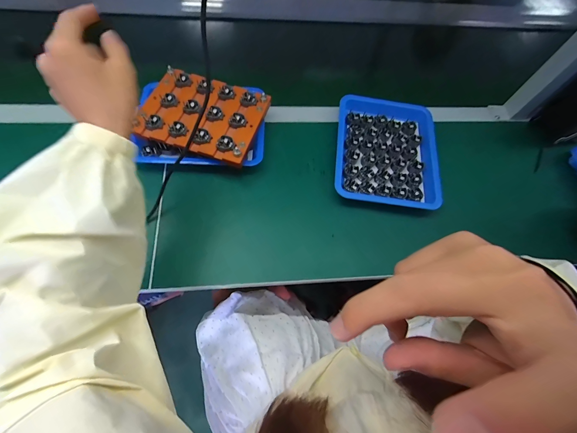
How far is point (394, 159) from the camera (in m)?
0.465
